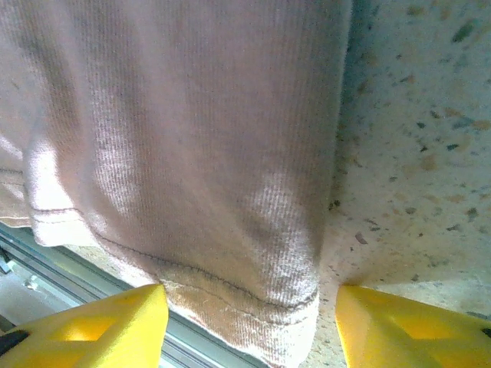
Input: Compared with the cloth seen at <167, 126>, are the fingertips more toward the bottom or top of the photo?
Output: bottom
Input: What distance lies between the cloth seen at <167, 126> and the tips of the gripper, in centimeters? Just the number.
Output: 5.8
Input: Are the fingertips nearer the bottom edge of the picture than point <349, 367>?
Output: no
